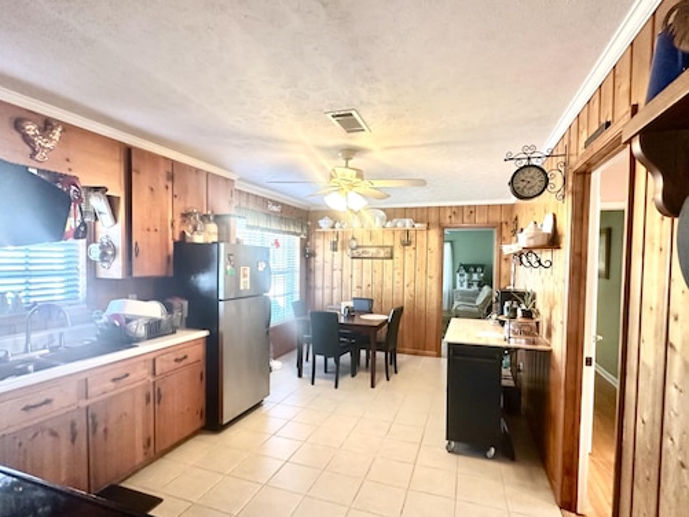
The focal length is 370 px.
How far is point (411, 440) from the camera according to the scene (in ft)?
9.88

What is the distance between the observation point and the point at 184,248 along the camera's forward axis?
3.27 m

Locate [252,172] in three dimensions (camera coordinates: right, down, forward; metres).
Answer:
(-0.97, -0.90, 3.96)

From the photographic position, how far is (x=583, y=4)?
1.34 m

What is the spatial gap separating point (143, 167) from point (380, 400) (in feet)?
10.2

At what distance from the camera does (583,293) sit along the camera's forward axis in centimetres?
210

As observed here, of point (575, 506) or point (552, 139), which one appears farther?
point (552, 139)

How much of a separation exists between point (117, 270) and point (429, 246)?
4.23 meters

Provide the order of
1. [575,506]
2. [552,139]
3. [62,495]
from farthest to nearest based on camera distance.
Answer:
[552,139], [575,506], [62,495]

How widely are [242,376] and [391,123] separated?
252cm

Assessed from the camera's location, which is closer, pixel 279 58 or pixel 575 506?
pixel 279 58

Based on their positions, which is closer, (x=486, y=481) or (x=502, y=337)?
(x=486, y=481)

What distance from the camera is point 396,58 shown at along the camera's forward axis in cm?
170

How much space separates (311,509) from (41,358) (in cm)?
190

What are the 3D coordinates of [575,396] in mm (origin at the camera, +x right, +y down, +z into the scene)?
(1337, 802, 2096)

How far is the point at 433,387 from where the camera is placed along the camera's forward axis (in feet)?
14.2

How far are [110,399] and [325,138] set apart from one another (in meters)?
2.29

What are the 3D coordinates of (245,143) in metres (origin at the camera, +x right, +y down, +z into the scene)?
(-0.78, -0.91, 2.98)

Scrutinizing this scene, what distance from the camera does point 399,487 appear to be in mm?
2379

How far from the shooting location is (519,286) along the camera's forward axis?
449 centimetres

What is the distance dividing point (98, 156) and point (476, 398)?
3.26 m

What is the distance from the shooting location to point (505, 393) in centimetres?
363

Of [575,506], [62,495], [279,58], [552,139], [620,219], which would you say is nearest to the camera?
[62,495]
